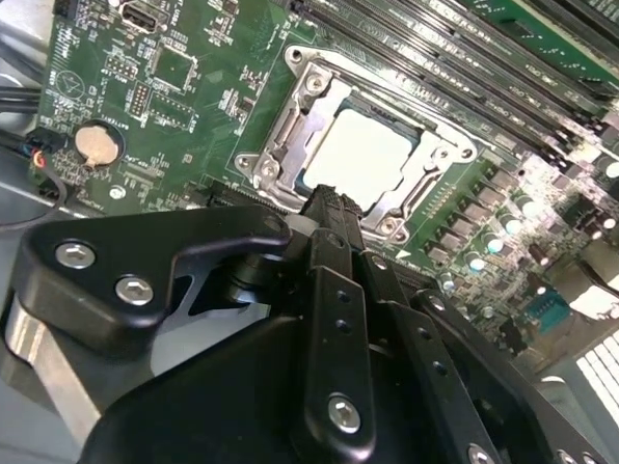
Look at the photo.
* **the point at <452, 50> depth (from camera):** 0.174 m
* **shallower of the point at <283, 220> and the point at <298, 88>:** the point at <283, 220>
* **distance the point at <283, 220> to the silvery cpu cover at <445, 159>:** 0.115 m
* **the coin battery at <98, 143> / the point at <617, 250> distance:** 0.268 m
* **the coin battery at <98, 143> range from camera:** 0.192 m
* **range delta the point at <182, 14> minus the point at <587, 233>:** -0.051 m
